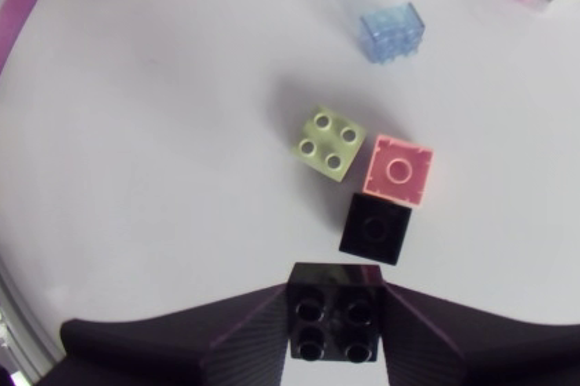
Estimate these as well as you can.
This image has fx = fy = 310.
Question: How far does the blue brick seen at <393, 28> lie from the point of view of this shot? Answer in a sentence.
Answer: I'd estimate 14.9 centimetres.

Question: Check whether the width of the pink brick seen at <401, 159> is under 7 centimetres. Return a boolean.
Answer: true

